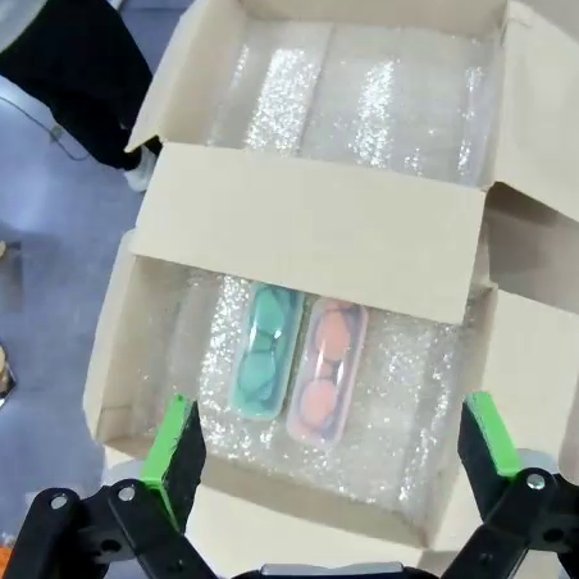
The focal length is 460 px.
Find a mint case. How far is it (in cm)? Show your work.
Pixel: (265, 351)
Edges: (245, 347), (292, 359)
Span in pixels = sqrt((292 - 245)**2 + (359 - 347)**2) = 49 px
Physical span ~ 5.5 cm
Depth = focal length * physical span / span in pixels = 460 * 5.5 / 49 = 51.6 cm
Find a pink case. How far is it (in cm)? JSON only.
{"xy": [331, 369], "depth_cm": 50.8}
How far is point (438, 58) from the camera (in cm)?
53.2
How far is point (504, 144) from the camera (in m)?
0.411
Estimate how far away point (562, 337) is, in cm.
40.1
